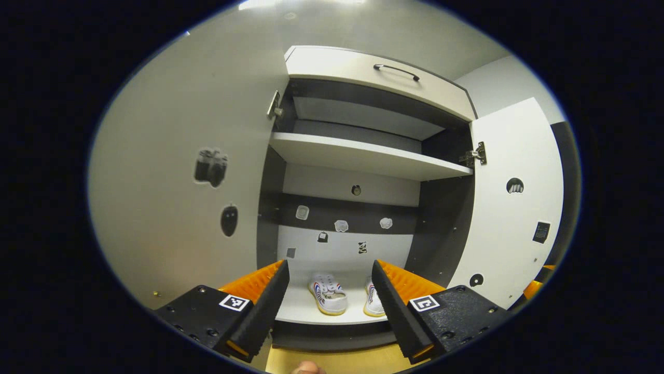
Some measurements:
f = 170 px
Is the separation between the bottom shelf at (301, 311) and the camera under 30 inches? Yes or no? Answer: yes
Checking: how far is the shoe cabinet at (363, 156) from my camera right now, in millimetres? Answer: approximately 332 millimetres
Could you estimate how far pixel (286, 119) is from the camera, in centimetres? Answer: approximately 33.8 centimetres
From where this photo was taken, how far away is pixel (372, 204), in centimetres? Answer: approximately 51.7 centimetres
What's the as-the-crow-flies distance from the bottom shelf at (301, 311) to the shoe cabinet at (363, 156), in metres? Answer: approximately 0.435 metres
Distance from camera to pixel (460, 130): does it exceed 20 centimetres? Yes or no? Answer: yes
